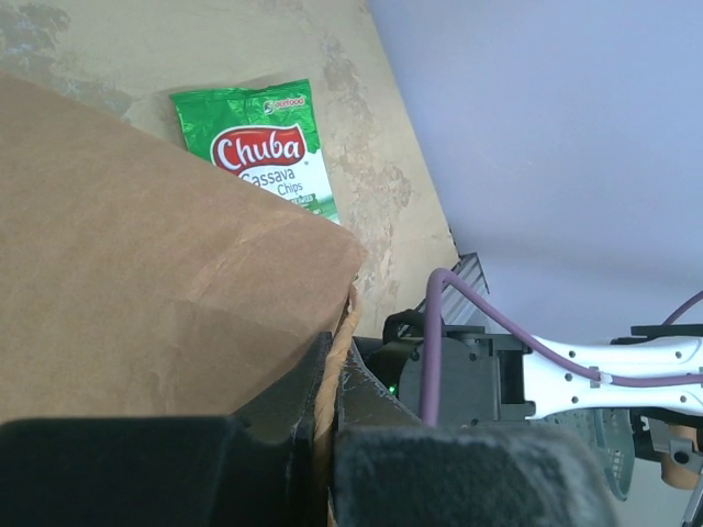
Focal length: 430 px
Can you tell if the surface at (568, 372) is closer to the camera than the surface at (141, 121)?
yes
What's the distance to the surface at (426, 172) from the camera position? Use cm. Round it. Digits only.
83
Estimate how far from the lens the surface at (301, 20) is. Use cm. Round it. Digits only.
63
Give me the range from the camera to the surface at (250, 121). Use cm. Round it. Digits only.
52
